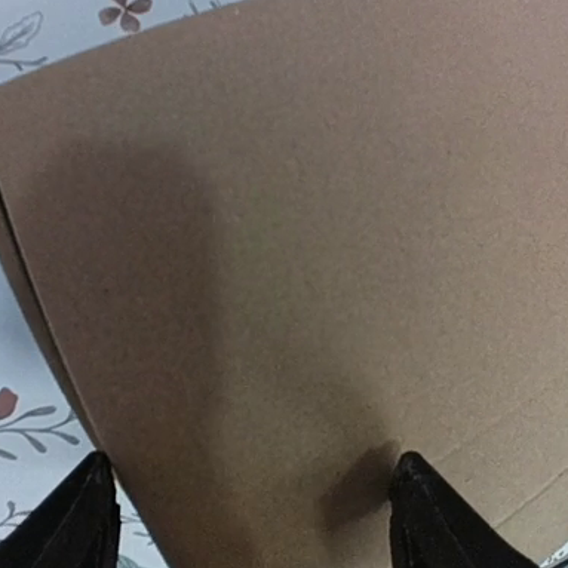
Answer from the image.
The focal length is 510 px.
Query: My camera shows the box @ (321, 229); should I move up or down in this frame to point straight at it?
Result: up
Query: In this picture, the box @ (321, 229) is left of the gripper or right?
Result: right
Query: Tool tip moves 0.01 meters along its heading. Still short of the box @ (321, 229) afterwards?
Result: yes
